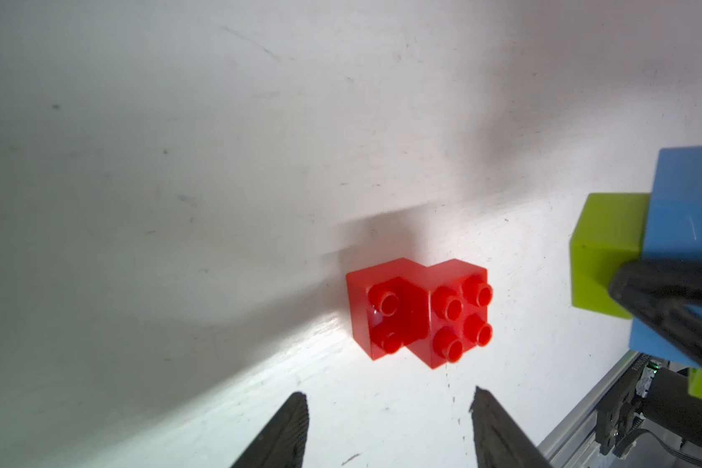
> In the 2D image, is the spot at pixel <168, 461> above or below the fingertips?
below
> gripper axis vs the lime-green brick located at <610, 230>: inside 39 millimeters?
no
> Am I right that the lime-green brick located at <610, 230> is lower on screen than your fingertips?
no
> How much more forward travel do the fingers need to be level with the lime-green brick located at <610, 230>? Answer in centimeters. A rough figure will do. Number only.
3
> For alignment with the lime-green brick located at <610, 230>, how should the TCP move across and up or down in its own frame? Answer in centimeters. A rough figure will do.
8 to the right, 5 up
